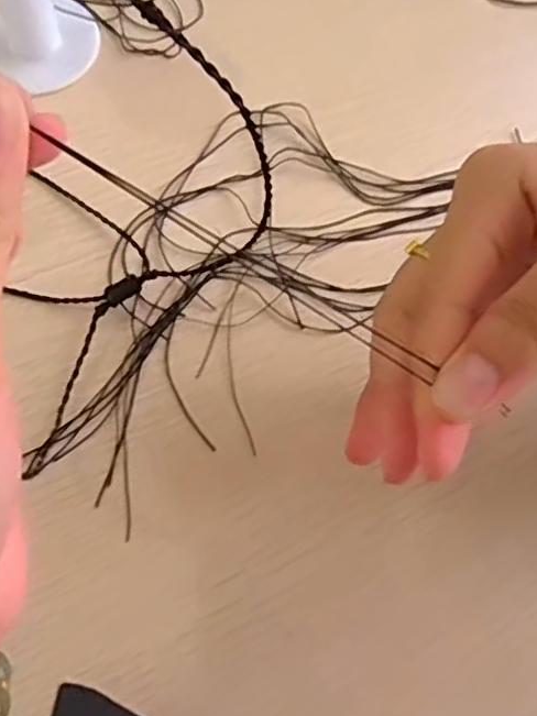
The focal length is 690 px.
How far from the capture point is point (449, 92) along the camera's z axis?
0.313 metres

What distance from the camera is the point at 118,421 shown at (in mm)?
252

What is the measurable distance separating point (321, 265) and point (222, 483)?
0.096 m

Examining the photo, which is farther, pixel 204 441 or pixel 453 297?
pixel 204 441

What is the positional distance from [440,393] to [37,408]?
0.488 ft

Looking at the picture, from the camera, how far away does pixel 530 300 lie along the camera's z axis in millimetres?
169

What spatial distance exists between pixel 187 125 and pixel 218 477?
153 mm

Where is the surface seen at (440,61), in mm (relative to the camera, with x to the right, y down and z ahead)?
(80, -139, 318)

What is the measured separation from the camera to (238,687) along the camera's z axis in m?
0.231

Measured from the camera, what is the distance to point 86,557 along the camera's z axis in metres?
0.237

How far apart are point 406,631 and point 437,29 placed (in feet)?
0.868

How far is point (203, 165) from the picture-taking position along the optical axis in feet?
0.952

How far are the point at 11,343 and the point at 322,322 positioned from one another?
12.0cm

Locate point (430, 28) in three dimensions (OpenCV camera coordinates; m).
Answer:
(0.077, -0.158, 0.324)

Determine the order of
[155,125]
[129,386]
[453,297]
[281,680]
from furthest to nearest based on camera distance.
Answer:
[155,125] → [129,386] → [281,680] → [453,297]

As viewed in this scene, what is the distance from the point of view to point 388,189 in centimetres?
29.4

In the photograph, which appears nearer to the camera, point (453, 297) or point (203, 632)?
point (453, 297)

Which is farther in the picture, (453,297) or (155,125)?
(155,125)

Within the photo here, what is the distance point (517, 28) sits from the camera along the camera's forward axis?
0.331 meters

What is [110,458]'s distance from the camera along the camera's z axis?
0.819ft

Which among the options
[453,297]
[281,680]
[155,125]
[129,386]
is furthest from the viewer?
[155,125]

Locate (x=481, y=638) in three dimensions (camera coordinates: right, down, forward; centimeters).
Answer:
(7.0, 9.3, 24.1)
